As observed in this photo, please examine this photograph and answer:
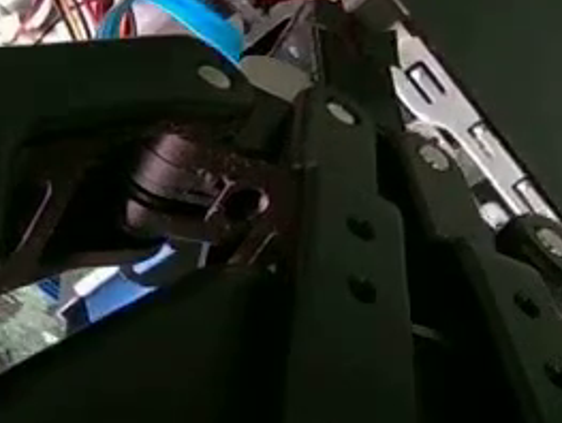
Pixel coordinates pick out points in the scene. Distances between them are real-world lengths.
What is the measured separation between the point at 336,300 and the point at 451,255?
0.03m

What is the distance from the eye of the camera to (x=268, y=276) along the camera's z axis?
9.2 centimetres

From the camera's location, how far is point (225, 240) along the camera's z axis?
111 millimetres

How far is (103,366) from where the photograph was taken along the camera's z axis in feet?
0.24

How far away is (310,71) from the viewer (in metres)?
0.14

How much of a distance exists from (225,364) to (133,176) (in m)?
0.04

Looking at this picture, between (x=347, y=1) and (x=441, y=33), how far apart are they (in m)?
0.02

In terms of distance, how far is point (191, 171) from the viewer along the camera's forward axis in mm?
108

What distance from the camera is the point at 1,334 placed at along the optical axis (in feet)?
1.37

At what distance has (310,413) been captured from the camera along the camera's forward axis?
0.07 metres

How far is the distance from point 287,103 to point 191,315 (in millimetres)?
49

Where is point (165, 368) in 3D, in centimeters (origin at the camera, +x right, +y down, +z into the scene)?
(-1.0, 1.3, 7.5)

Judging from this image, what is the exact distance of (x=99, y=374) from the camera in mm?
72

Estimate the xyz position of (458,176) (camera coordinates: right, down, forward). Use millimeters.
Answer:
(26, -5, 125)

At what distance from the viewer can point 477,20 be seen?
184 mm

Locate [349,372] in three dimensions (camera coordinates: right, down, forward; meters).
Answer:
(0.006, 0.014, 0.075)

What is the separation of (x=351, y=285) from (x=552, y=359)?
0.074ft
